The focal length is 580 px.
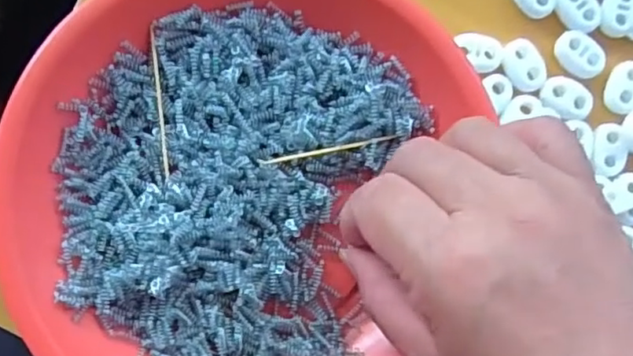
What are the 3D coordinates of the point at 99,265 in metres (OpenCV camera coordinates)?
(-0.087, 0.034, 0.220)

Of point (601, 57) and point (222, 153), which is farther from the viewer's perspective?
point (601, 57)

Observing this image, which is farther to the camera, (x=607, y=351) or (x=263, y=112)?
(x=263, y=112)

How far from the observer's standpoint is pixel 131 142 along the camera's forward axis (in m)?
0.233

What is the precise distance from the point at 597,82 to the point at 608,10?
0.030 m

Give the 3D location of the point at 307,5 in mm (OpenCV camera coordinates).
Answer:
(-5, -67, 242)

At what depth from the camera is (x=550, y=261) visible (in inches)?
6.84

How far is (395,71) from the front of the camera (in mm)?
246

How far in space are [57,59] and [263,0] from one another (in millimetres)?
83

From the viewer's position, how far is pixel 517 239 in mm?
174

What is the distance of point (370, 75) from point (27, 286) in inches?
6.23

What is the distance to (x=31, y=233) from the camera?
0.210 m

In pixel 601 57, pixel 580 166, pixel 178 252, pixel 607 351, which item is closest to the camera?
pixel 607 351

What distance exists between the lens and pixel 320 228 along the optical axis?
9.65 inches

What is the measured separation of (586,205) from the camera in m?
0.188

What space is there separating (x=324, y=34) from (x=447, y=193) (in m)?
0.091

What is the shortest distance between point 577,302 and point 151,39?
0.577 feet

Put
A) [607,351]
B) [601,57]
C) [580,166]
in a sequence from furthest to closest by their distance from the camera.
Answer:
[601,57] > [580,166] > [607,351]

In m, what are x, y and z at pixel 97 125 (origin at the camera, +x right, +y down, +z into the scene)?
(-0.089, -0.021, 0.229)

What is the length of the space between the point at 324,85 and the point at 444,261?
99 mm

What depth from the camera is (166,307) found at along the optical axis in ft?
0.741

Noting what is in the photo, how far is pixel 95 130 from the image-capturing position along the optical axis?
228mm

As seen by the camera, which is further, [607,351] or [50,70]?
[50,70]
